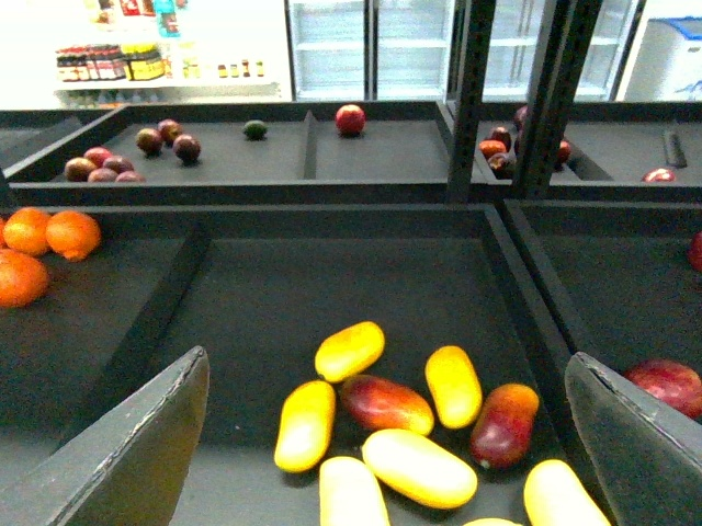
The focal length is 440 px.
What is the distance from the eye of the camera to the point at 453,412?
1.716 feet

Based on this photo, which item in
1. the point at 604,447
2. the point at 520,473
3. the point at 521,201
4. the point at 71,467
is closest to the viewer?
the point at 71,467

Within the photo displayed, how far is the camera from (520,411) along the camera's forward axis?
498 millimetres

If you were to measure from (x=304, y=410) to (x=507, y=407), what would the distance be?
23.8cm

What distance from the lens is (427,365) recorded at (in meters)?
0.604

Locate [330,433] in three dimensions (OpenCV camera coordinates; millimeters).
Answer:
(-25, 201, 528)

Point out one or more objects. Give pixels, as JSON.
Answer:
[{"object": "small dark green fruit", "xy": [255, 130]}]

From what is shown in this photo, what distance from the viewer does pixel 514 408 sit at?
0.501m

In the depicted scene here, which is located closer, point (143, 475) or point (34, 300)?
point (143, 475)

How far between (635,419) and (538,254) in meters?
0.714

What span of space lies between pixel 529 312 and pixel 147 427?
645 mm

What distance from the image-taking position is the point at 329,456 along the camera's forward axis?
0.517 m

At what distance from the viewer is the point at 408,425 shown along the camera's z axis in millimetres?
504

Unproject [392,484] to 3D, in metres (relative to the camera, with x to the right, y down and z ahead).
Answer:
(0.043, 0.230, 0.461)

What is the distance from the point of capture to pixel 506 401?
51.1cm

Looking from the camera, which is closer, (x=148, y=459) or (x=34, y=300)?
(x=148, y=459)

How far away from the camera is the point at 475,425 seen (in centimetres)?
51.8

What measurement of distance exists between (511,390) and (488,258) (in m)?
0.380
